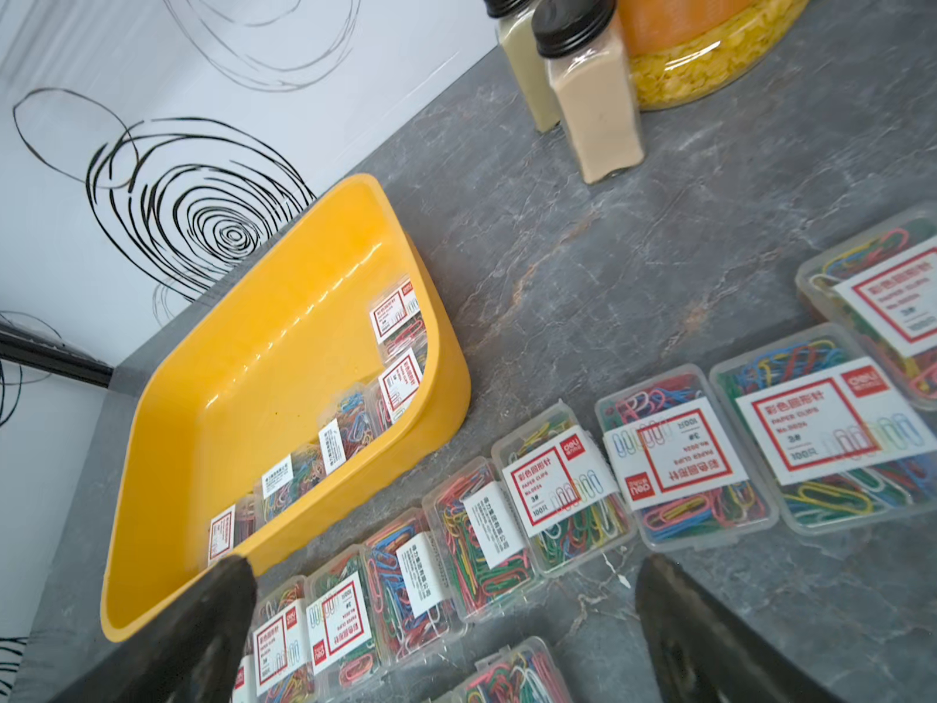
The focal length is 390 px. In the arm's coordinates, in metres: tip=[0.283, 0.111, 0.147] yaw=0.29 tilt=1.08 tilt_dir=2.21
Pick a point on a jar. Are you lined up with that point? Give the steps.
Jar: at (580, 40)
Where the gripper would land if it went straight down: (597, 584)
Gap right in the image ~ 0.061 m, after correcting for the viewing angle (in raw pixels, the point is left of the landing spot)
Gap up in the image ~ 0.231 m
Image right, in the arm's axes = (cos(yaw), sin(yaw)) = (cos(0.29), sin(0.29)) = (0.958, 0.286)
Image up, in the arm's axes = (-sin(yaw), cos(yaw)) = (-0.286, 0.958)
Move = gap right * image right + gap up * image up = 0.061 * (0.958, 0.286) + 0.231 * (-0.286, 0.958) = (-0.008, 0.239) m
New position = tip + move = (0.283, 0.111) + (-0.008, 0.239) = (0.275, 0.350) m
Distance to move = sqrt((-0.008)**2 + 0.239**2) = 0.239 m
Lined up (within 0.02 m)? 0.239 >= 0.02, so no
